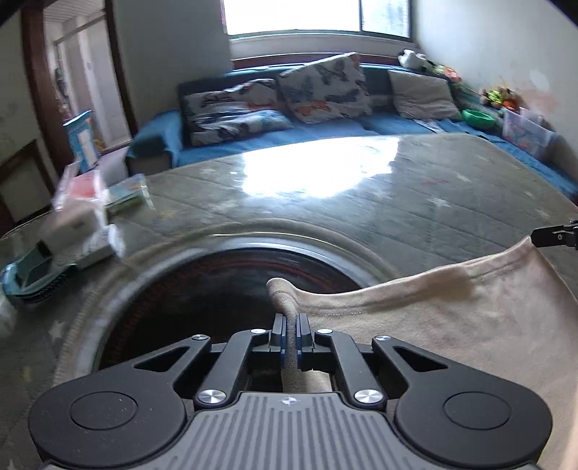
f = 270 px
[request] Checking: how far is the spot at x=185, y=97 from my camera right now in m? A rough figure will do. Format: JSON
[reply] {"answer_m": 1.4}
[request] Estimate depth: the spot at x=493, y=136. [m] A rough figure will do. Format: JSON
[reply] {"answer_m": 1.4}
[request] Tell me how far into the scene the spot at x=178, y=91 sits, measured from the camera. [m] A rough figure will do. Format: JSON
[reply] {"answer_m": 1.4}
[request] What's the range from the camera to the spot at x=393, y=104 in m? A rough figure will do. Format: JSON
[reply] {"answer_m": 1.8}
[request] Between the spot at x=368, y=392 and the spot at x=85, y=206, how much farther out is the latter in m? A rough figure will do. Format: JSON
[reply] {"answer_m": 0.2}
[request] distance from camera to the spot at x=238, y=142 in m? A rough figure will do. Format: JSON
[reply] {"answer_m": 1.3}
